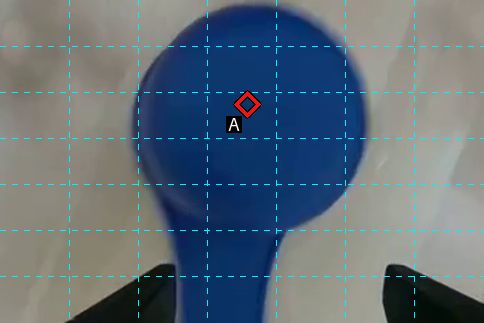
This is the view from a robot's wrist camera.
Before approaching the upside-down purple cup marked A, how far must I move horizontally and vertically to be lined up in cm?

0.7cm left / 3.9cm up.

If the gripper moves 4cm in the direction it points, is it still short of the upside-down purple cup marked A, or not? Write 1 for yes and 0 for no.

0

